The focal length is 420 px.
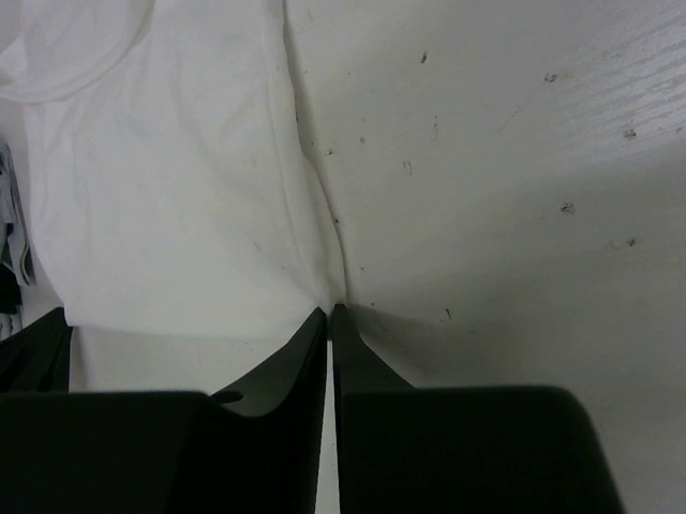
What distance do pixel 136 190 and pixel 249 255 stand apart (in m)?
0.103

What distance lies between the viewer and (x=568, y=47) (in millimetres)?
91

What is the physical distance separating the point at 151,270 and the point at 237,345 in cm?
8.1

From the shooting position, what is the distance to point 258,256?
173mm

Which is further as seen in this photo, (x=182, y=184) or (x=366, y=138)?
(x=182, y=184)

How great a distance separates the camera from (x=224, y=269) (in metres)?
0.192

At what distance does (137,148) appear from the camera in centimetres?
22.4

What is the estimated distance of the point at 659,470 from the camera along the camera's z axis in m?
0.094

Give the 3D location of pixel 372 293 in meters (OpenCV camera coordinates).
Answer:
(0.009, 0.011, 0.140)

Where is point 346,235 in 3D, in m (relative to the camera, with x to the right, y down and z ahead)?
(0.001, -0.009, 0.143)

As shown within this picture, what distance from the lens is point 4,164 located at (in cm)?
41.4

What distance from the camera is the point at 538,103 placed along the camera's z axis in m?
0.097

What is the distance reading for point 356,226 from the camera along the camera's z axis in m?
0.139

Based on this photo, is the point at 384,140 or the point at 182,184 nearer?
the point at 384,140

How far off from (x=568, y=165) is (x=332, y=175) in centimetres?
7.3

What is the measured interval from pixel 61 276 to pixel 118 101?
0.186 metres

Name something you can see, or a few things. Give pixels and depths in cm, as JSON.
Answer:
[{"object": "cloth", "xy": [161, 193], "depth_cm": 21.8}]

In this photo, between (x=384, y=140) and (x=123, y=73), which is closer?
(x=384, y=140)
